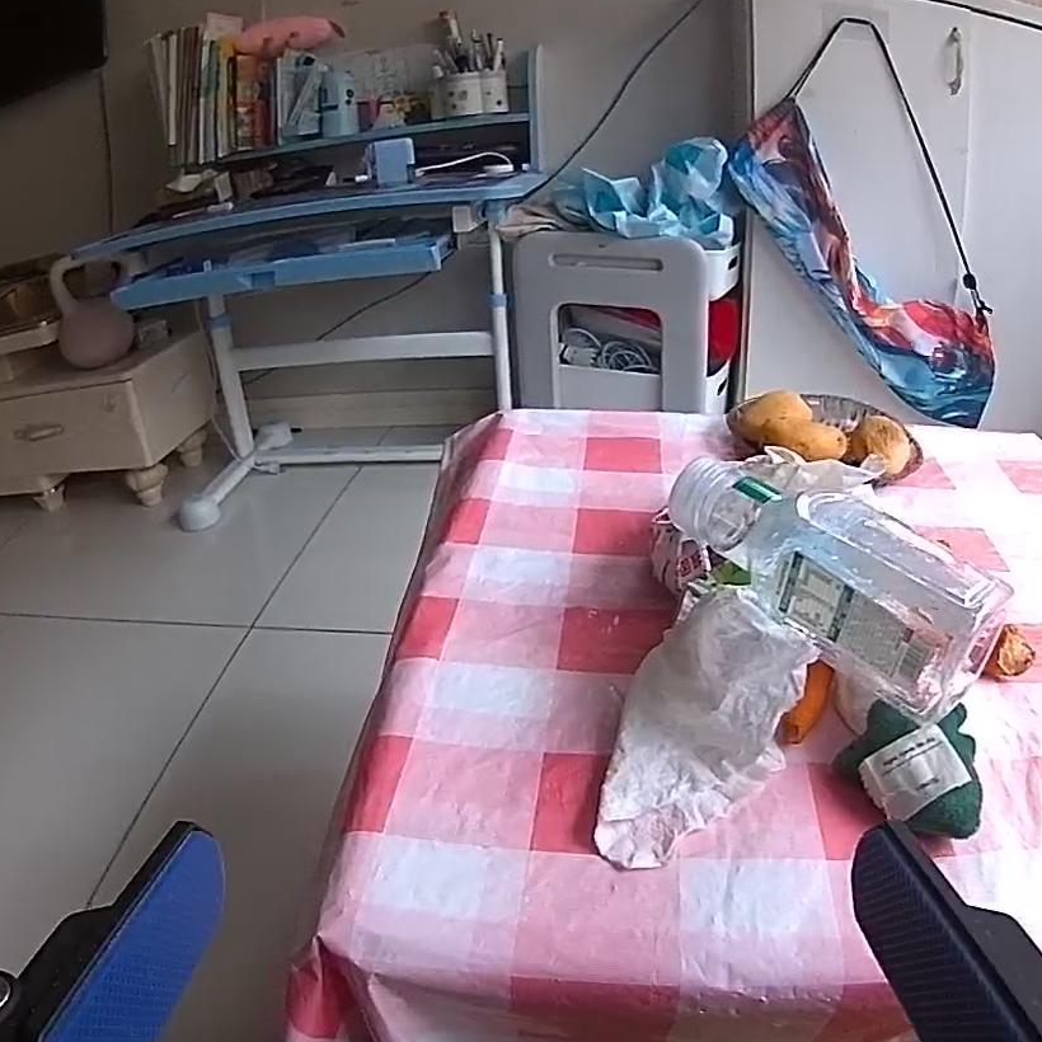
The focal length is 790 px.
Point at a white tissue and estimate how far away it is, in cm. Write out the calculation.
Pixel: (696, 745)
Edge pixels: (666, 860), (744, 592)
Size in pixels = sqrt((744 - 666)^2 + (860 - 592)^2) = 279 px
Actual size ≈ 10.5 cm
Depth = focal length * actual size / size in pixels = 790 * 10.5 / 279 = 29.7 cm
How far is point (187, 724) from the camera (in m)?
0.971
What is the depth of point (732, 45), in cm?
117.2
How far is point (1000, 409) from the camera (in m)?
1.313
